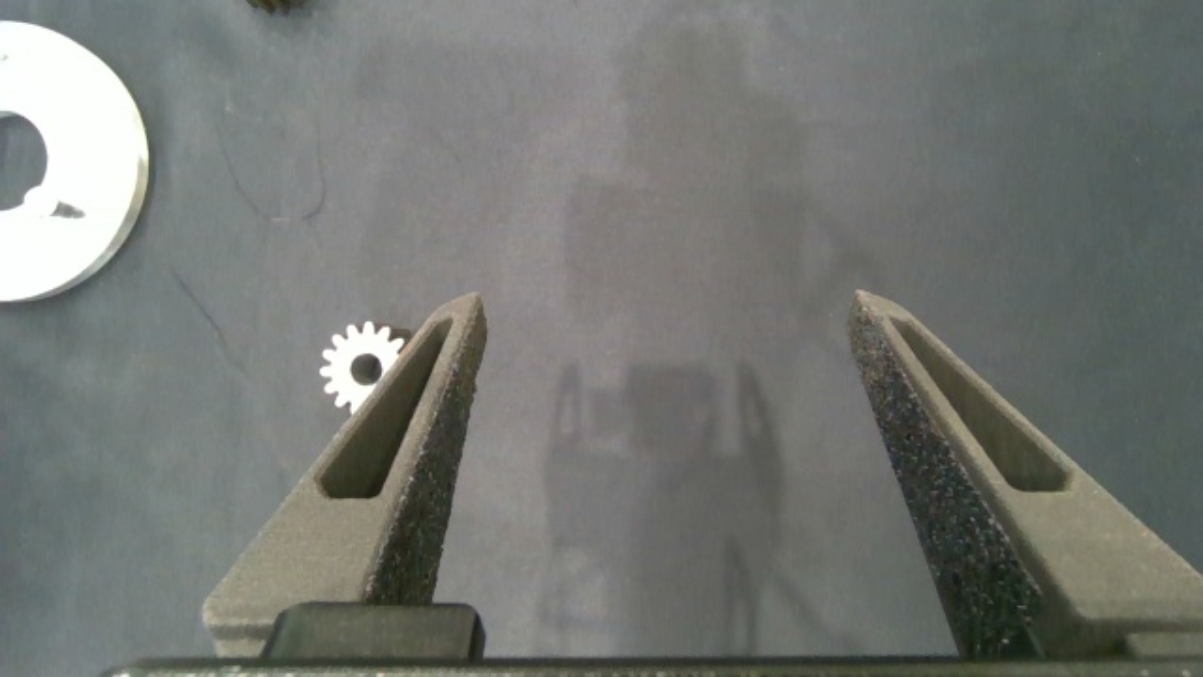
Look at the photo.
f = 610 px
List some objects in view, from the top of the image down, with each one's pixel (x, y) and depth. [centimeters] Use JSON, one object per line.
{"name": "white ring", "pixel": [89, 198], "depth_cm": 29.5}
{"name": "small white gear", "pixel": [358, 360], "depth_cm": 27.4}

